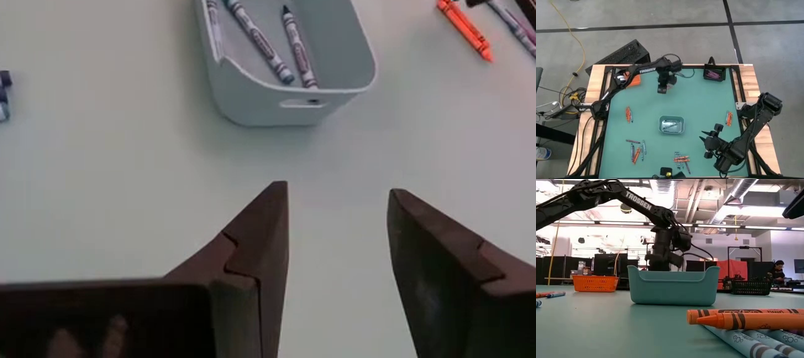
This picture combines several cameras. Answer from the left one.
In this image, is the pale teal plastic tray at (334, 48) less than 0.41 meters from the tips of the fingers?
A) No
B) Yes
B
